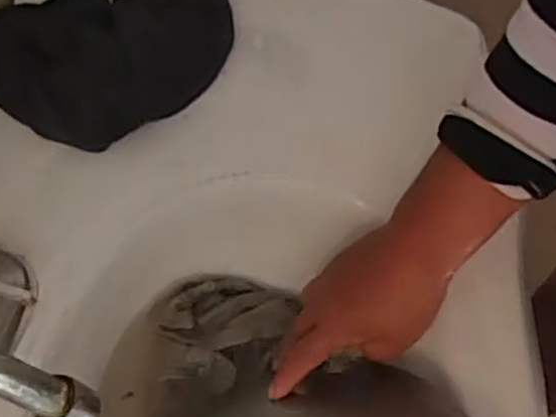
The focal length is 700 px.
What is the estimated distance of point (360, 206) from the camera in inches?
21.70

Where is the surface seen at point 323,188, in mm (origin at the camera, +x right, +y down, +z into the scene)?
(36, -14, 553)

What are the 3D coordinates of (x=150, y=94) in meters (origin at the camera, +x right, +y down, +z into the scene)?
(-0.096, -0.085, 0.537)

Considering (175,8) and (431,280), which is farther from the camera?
(175,8)

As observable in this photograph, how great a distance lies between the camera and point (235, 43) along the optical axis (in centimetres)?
57.1

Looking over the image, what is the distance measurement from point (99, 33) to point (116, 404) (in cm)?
28.9

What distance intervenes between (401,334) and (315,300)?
7.2 centimetres

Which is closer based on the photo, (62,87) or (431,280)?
(431,280)

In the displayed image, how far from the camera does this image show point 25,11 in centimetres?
53.7

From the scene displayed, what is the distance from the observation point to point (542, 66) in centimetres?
39.1

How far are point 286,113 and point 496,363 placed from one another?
24.8 centimetres

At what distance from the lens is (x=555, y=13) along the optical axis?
38.3 centimetres

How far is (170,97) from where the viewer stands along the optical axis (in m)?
0.545

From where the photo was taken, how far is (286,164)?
0.555 meters

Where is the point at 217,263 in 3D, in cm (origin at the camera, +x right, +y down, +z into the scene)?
(-5.0, 4.6, 57.4)

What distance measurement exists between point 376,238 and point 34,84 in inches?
10.67

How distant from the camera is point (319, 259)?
578mm

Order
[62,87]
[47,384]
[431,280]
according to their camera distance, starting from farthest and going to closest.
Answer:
[62,87] → [431,280] → [47,384]

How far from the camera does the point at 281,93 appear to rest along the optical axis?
22.34 inches

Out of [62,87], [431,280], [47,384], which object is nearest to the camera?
[47,384]

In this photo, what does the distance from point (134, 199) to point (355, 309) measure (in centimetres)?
18.7

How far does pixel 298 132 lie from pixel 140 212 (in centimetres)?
13.9
